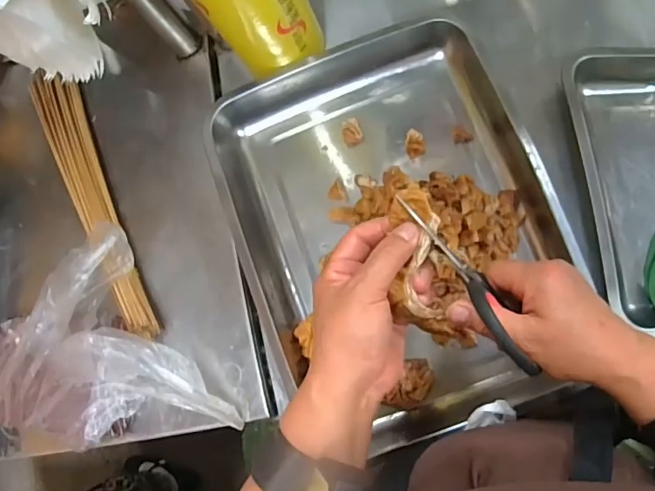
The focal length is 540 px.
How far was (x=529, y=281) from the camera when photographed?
1.078 feet

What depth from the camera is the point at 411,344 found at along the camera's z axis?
0.501 metres

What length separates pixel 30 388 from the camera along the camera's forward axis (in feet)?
1.591

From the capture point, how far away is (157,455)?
50.37 inches

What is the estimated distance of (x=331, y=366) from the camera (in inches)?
12.62

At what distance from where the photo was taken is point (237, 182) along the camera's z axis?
1.800 feet

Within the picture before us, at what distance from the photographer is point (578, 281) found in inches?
12.78

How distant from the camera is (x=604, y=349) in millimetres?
295

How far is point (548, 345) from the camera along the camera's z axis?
1.010 feet
